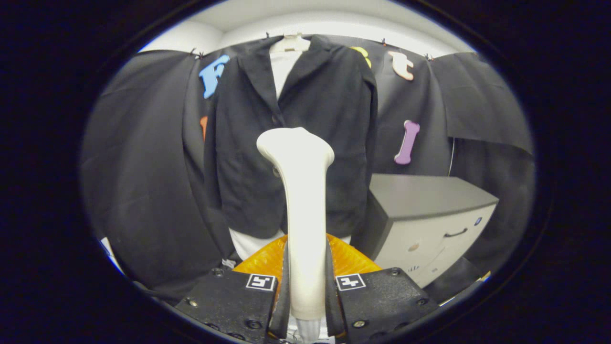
**What's farther from the viewpoint: point (320,261) or the white garment steamer near (300,191)?
(A) point (320,261) (B) the white garment steamer near (300,191)**
B

**The black jacket near (248,157) — depth?
(A) 32.4 cm (B) 15.7 cm**
A

**I need to know which is nearer the camera, point (422,153) or the white shirt near (282,67).
(A) the white shirt near (282,67) (B) point (422,153)**
A

